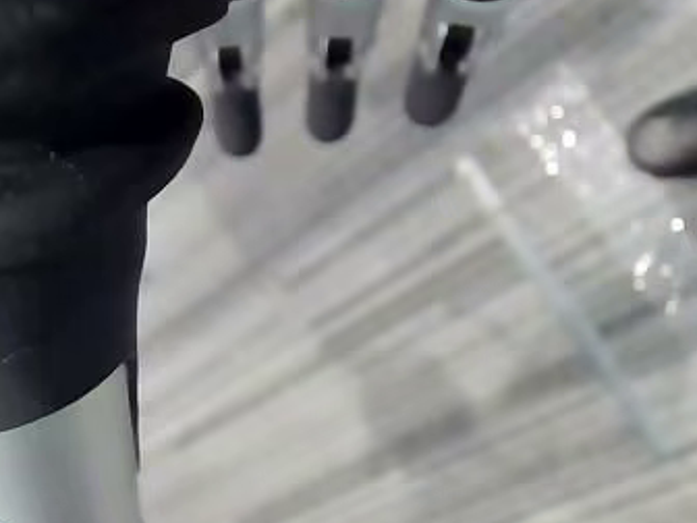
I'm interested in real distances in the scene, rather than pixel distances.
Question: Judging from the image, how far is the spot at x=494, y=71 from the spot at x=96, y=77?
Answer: 57.7 cm

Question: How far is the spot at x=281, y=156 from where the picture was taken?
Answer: 67.3 cm

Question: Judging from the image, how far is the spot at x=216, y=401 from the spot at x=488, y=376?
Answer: 32.8 cm

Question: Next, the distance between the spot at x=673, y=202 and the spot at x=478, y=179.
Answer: 16.0 cm

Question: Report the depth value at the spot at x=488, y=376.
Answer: 64.3 cm

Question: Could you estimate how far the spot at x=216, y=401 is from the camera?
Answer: 76.9 cm

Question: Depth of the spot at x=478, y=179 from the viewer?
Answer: 60.8 cm

